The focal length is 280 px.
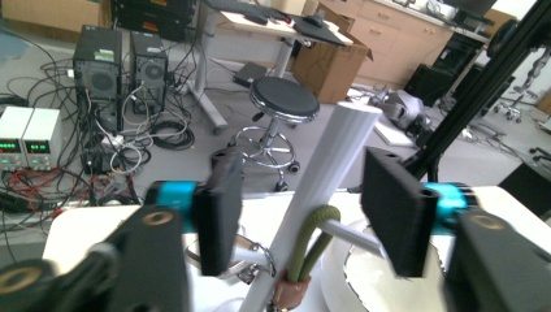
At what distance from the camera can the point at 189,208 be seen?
0.077 m

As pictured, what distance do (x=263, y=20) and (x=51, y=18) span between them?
4.688 feet

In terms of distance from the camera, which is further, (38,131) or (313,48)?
(313,48)

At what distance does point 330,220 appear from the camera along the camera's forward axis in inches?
5.93

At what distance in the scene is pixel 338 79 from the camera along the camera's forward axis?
7.507 ft

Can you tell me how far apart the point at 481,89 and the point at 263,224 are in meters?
1.358

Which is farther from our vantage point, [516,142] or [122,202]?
[516,142]

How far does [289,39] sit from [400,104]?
1.112 meters

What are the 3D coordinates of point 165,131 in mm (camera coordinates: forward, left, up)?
(1479, 572, 119)

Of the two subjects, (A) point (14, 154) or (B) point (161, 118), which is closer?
(A) point (14, 154)

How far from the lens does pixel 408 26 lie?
2870 millimetres

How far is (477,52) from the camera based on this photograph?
3493 mm

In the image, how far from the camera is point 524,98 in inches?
163.25

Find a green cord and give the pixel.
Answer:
[309, 242]

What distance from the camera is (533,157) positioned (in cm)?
306.2

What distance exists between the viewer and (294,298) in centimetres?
18.6

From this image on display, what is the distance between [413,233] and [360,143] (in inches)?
2.53

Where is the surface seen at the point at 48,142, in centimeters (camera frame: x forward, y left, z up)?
(101.7, 82.4, 4.5)
